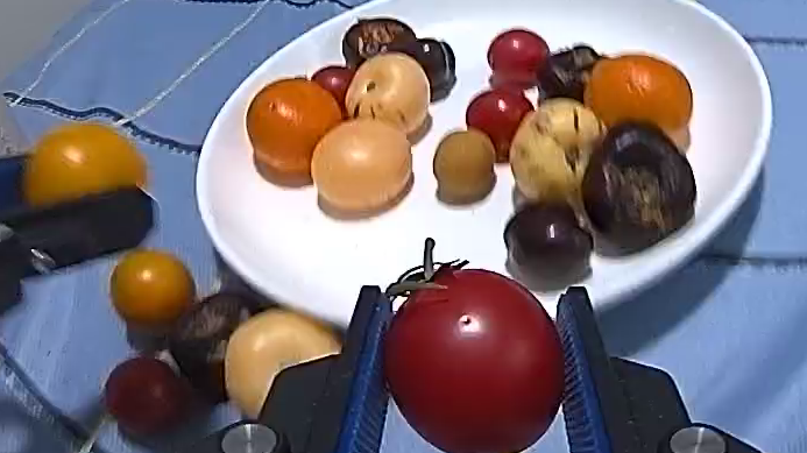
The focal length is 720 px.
Question: Does the red tomato located at (475, 366) measure under 2 in across?
Answer: Yes

Question: Across the image, toward the red tomato located at (475, 366), which way does the small orange fruit located at (153, 287) need to go? Left or right?
Answer: right

Question: Is the red tomato located at (475, 366) farther from or closer to the camera than the small orange fruit located at (153, 287)? State which.
Answer: closer

Question: On screen, must the white plate located at (717, 57) move down or up to reach the red tomato located at (475, 366)?
Answer: down

Question: Pretend the robot grabs the white plate located at (717, 57) and brings it to the red tomato located at (475, 366). Does the gripper carry it left or right in the frame?
Answer: left

